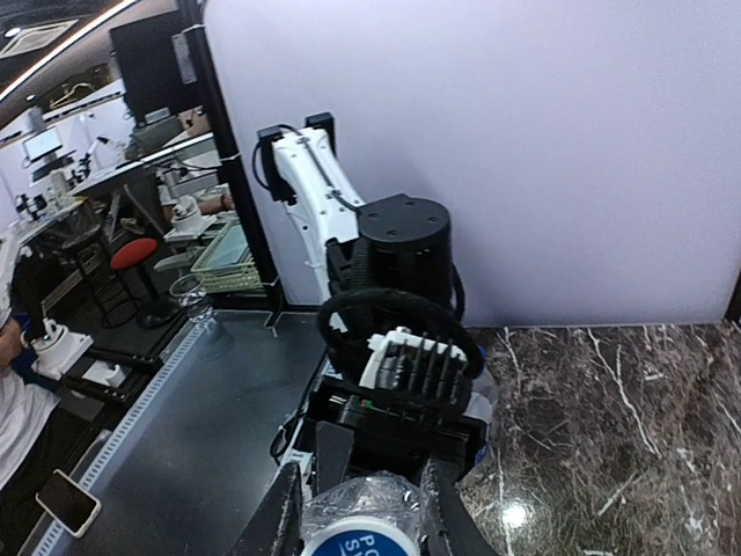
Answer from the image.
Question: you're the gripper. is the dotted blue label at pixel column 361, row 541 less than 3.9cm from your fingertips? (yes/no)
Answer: Yes

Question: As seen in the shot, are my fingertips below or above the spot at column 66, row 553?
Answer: Above

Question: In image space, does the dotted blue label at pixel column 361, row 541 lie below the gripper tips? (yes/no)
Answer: Yes

